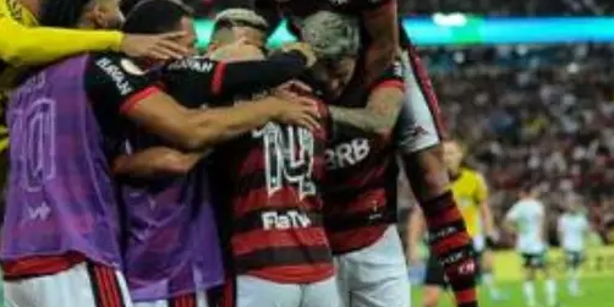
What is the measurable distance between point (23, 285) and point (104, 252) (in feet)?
1.07

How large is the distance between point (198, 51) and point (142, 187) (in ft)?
2.02

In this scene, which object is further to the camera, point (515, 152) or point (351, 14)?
point (515, 152)

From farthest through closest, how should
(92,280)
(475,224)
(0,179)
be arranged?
(475,224) → (0,179) → (92,280)

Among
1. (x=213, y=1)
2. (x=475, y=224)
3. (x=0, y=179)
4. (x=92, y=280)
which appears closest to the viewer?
(x=92, y=280)

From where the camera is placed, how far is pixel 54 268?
250 inches

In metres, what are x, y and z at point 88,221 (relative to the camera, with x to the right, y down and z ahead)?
(-0.80, 0.25, 6.40)

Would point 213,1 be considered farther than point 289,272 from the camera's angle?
Yes

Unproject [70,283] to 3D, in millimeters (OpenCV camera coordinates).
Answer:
(-857, 469, 6327)

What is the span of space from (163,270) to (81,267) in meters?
0.61

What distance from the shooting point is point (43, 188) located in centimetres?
643

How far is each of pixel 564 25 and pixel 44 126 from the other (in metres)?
49.9

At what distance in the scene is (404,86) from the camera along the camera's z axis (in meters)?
8.21

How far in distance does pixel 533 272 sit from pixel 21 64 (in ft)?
88.8

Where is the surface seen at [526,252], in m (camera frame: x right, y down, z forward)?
(4.05, 1.83, 32.34)

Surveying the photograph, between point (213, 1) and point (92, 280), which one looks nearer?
point (92, 280)

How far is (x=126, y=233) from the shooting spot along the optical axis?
6.93 meters

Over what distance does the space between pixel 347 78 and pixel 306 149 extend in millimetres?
1025

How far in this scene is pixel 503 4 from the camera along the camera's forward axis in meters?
57.1

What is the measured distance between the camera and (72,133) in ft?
21.1

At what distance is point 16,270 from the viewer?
643 cm

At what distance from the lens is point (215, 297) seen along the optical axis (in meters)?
7.07

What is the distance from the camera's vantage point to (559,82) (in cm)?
5908
